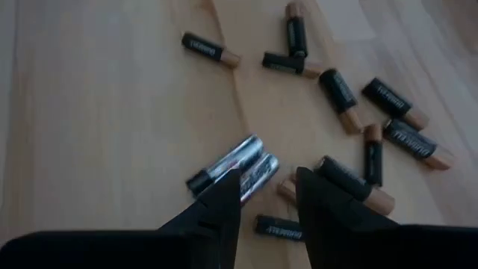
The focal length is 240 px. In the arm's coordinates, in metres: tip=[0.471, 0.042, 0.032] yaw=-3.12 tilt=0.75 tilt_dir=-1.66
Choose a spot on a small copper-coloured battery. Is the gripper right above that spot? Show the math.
Small copper-coloured battery: pixel (195, 43)
Going straight down, the gripper lands at: (254, 188)
Error right in the image ≈ -0.041 m
Error up in the image ≈ 0.098 m
Image right, in the arm's axes = (cos(yaw), sin(yaw)) = (cos(-3.12), sin(-3.12)) = (-1.000, -0.022)
Image up, in the arm's axes = (-sin(yaw), cos(yaw)) = (0.022, -1.000)
Move = error right * image right + error up * image up = -0.041 * (-1.000, -0.022) + 0.098 * (0.022, -1.000) = (0.043, -0.097) m
Target = tip + move = (0.471, 0.042) + (0.043, -0.097) = (0.514, -0.055) m
Length of the move = sqrt(0.043^2 + (-0.097)^2) = 0.106 m
Lined up (within 0.02 m)? 0.106 >= 0.02, so no
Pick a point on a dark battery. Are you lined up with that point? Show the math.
Dark battery: pixel (296, 28)
Going straight down, the gripper lands at: (254, 188)
Error right in the image ≈ 0.034 m
Error up in the image ≈ 0.121 m
Image right, in the arm's axes = (cos(yaw), sin(yaw)) = (cos(-3.12), sin(-3.12)) = (-1.000, -0.022)
Image up, in the arm's axes = (-sin(yaw), cos(yaw)) = (0.022, -1.000)
Move = error right * image right + error up * image up = 0.034 * (-1.000, -0.022) + 0.121 * (0.022, -1.000) = (-0.031, -0.122) m
Target = tip + move = (0.471, 0.042) + (-0.031, -0.122) = (0.440, -0.080) m
Length of the move = sqrt((-0.031)^2 + (-0.122)^2) = 0.126 m
Lined up (within 0.02 m)? 0.126 >= 0.02, so no
